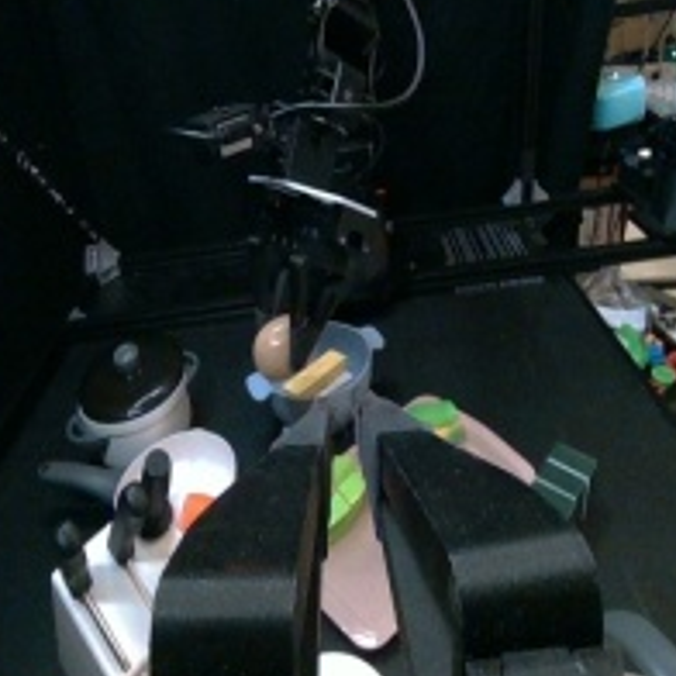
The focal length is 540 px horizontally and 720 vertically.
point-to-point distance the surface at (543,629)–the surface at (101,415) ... 54.5 centimeters
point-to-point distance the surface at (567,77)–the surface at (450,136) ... 19.5 centimeters
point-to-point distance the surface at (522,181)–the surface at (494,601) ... 93.1 centimeters
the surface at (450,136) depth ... 90.4 centimeters
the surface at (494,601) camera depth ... 6.3 centimeters
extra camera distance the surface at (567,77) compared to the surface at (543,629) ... 80.0 centimeters
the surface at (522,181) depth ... 91.7 centimeters
